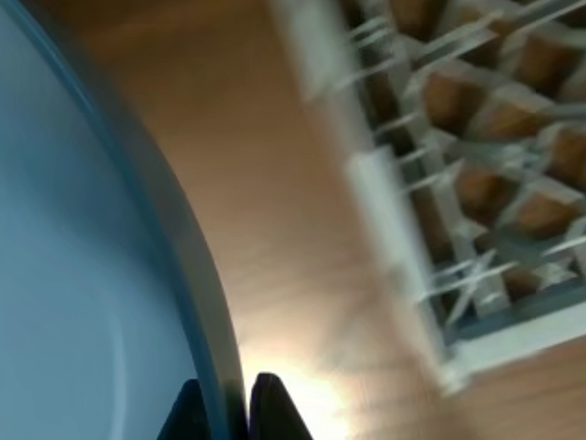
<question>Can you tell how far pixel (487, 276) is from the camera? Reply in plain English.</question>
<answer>Roughly 34.2 cm.</answer>
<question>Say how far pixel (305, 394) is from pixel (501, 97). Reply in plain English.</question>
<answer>Around 20.5 cm, point to point.</answer>
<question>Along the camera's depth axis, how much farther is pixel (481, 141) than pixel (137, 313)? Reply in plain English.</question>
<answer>Pixel (481, 141) is 21.8 cm farther back.</answer>
